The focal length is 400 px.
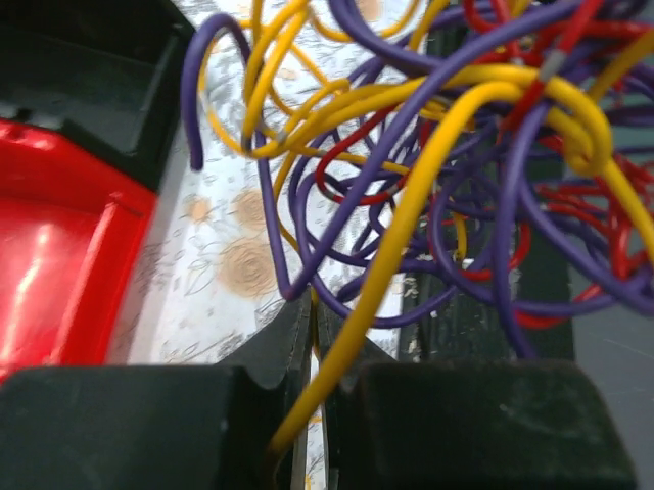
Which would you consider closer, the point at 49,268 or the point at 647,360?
the point at 49,268

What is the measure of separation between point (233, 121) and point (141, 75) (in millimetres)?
74

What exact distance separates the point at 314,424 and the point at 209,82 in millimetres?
271

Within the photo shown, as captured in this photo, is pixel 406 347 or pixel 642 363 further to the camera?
pixel 642 363

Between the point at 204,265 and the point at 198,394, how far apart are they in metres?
0.240

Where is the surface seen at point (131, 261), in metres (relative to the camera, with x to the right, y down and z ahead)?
(-0.107, 0.007, 0.227)

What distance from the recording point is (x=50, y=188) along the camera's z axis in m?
0.223

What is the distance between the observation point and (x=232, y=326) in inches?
10.08

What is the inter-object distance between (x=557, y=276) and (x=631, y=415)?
114mm

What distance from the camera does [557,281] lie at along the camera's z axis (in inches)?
12.47

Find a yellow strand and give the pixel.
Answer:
(409,204)

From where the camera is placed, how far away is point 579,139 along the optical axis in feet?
0.258

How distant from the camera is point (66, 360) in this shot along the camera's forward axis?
19.3 cm

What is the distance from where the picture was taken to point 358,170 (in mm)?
307

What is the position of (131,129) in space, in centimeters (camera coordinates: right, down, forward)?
(-13.0, -8.3, 27.5)

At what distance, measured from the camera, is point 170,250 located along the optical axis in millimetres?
261

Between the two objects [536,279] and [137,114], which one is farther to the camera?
[536,279]

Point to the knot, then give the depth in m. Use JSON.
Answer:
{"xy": [582, 150], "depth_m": 0.080}

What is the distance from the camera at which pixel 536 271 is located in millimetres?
316
